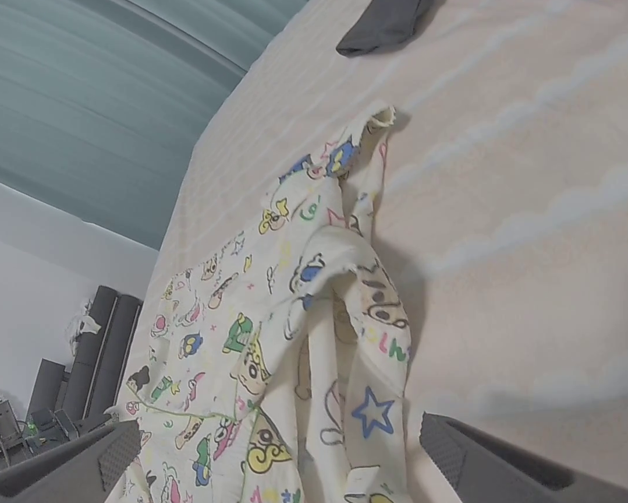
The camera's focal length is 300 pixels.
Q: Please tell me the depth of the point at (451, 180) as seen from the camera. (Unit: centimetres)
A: 18.3 centimetres
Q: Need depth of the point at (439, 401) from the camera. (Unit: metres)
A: 0.134 metres
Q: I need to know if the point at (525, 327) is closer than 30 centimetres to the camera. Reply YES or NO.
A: YES
